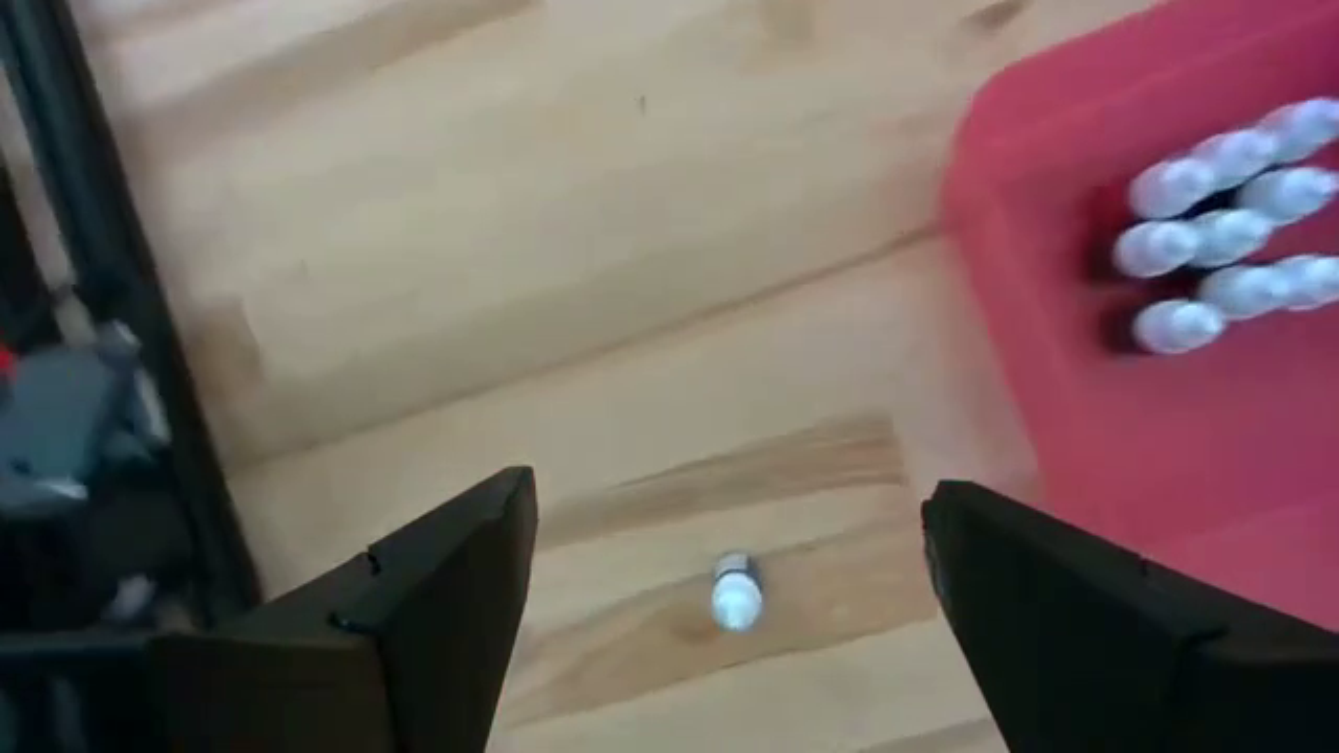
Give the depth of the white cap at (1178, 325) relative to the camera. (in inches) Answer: approx. 8.8 in
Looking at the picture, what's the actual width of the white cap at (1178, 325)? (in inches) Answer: approx. 0.7 in
